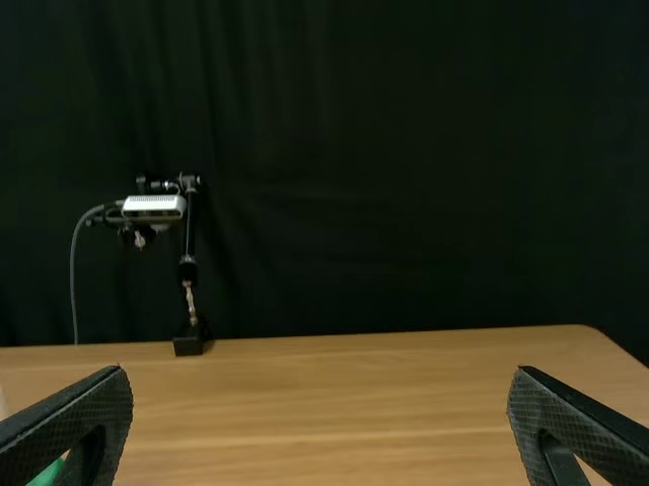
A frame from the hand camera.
- How far back from the lens is the spot at 21,353? (in inches)
- 27.2 inches
- What is the Euclidean distance between the spot at 206,468 and the spot at 432,338? (in inches)
- 16.1 inches
- Using depth, how far is the spot at 560,138 from the spot at 511,462? (in inches)
- 21.0 inches
- The spot at 432,338: less than 40 inches from camera?
- Yes
- Distance of the spot at 511,462 from the lens? (in inches)
- 17.1 inches
